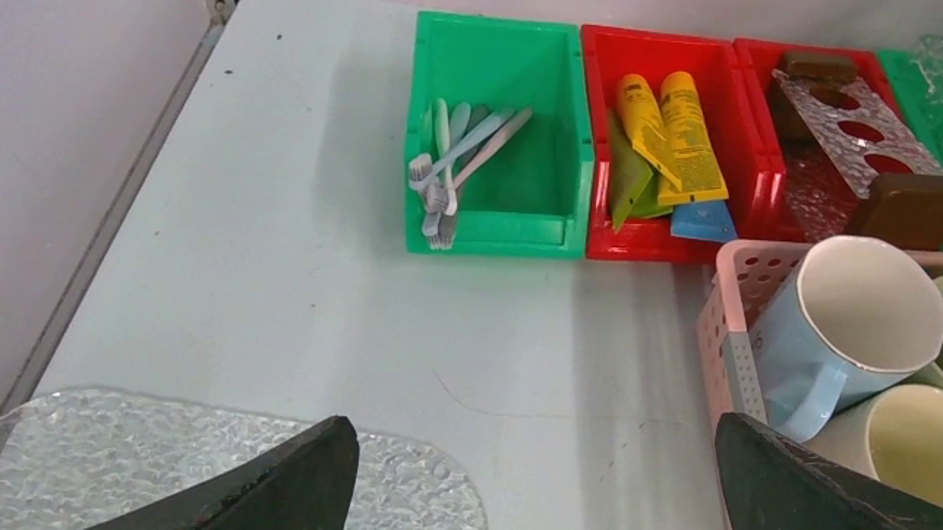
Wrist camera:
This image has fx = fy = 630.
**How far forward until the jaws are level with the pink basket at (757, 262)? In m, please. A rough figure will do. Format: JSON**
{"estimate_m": 0.21}

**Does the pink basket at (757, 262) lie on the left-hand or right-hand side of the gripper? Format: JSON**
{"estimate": "right"}

